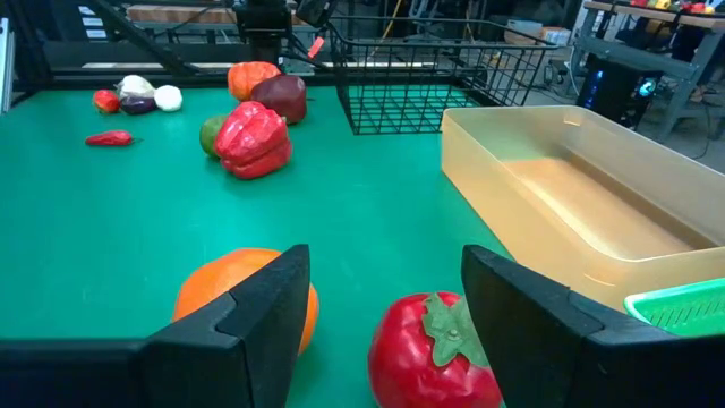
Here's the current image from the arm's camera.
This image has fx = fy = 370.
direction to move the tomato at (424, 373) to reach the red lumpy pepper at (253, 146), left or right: left
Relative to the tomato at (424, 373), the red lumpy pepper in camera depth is farther.
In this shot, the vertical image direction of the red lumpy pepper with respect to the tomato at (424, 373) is up.
